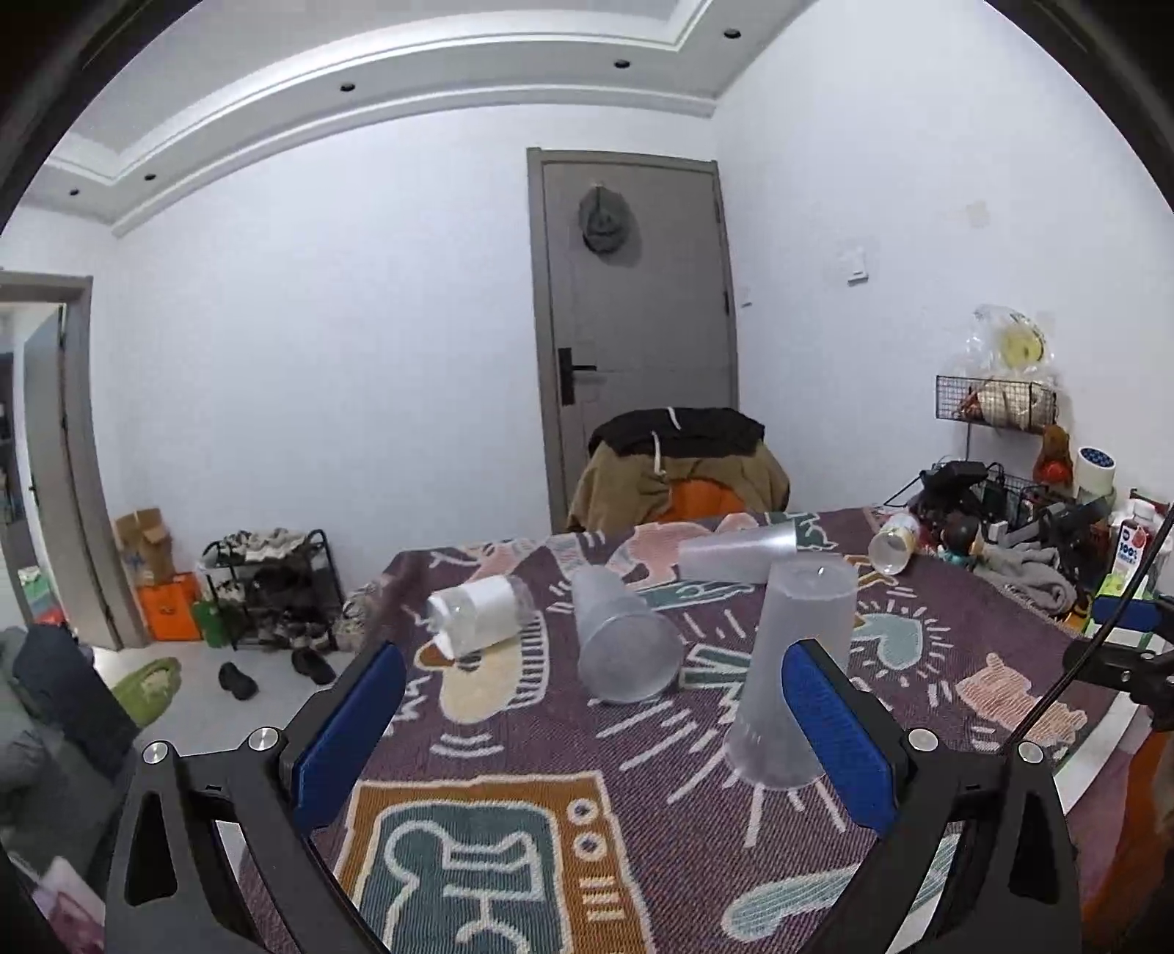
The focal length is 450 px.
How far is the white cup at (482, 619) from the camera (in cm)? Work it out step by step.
True size ≈ 6.9 cm
Endpoints: (469, 582), (492, 646)
Size in pixels = √((492 − 469)² + (646 − 582)²) = 68 px
Distance from the camera = focal length × true size / size in pixels = 450 × 6.9 / 68 = 45.7 cm
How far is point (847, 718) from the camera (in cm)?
7.3
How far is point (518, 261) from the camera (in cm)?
164.6
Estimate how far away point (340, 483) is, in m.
1.75
